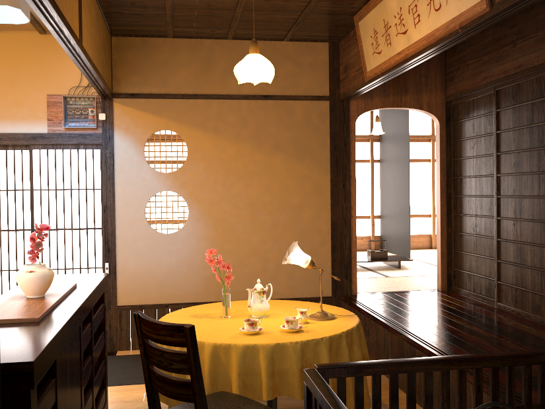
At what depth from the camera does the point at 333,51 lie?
5963 mm

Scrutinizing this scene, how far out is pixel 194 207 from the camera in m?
5.77

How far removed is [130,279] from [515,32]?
13.5 feet

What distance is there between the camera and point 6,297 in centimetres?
316

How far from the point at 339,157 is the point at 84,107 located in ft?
8.35

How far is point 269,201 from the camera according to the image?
5.89 meters

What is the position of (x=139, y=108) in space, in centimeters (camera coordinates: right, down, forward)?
(-129, -93, 567)

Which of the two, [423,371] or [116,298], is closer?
[423,371]

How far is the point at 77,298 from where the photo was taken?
3.11m

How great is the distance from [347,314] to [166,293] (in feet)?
7.81

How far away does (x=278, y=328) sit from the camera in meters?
3.56

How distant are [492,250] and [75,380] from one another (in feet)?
13.1

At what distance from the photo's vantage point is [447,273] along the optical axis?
621 cm

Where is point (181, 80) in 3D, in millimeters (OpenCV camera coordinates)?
(-886, -1216, 5728)

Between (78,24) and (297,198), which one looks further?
(297,198)

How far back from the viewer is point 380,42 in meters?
4.63

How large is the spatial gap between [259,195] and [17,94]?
248 cm

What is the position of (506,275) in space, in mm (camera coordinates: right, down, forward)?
(2053, 626, 5148)

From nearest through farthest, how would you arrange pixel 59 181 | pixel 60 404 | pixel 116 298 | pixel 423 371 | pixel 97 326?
pixel 423 371, pixel 60 404, pixel 97 326, pixel 116 298, pixel 59 181

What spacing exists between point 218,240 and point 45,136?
6.26ft

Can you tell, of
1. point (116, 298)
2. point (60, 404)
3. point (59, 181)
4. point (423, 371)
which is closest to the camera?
point (423, 371)

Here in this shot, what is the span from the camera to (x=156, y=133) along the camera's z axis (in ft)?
54.1

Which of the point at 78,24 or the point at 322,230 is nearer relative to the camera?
the point at 78,24
